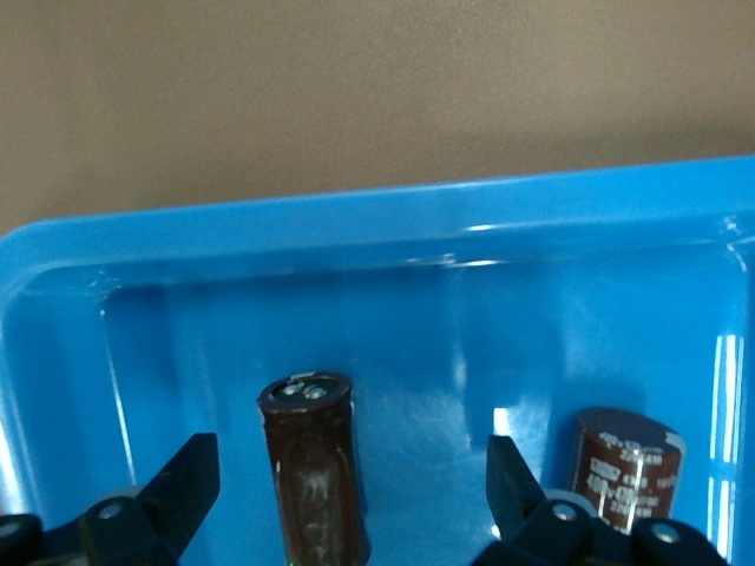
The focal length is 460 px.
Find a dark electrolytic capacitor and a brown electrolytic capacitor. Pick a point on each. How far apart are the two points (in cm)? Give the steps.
Dark electrolytic capacitor: at (304, 407), depth ≈ 13.4 cm
Brown electrolytic capacitor: at (630, 454), depth ≈ 12.7 cm
Offset in the image plane ≈ 9.3 cm
Depth offset = 13.4 - 12.7 = 0.7 cm
Distance = sqrt(offset in the image plane^2 + depth offset^2) = sqrt(9.3^2 + 0.7^2) = 9.3 cm
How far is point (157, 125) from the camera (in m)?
0.150
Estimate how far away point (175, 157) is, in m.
0.152
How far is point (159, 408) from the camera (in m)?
0.166
